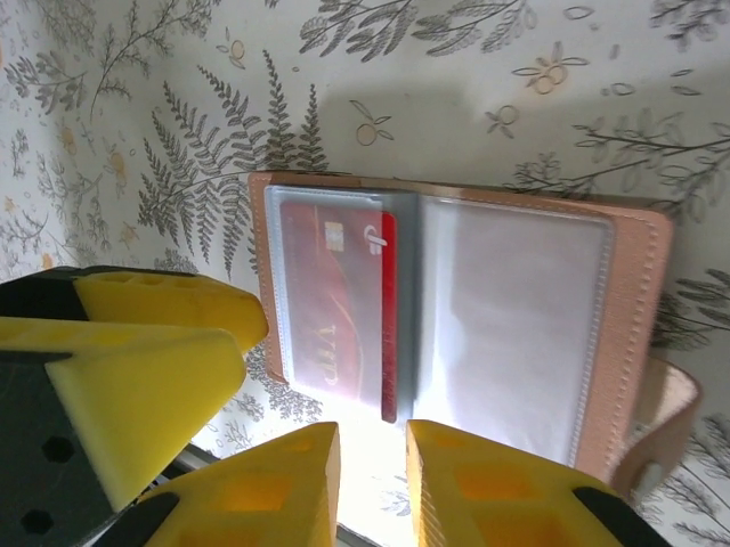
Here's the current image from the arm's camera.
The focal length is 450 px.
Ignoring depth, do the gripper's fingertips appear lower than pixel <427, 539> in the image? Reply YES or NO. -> NO.
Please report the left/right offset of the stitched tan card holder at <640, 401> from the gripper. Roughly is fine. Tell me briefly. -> Roughly 0.08 m to the right.
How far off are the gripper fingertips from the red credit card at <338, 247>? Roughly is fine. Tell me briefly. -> It's 0.09 m.
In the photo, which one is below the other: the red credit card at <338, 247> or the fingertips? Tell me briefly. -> In the photo, the fingertips are below the red credit card at <338, 247>.
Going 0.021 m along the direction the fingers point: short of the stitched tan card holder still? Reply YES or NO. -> YES
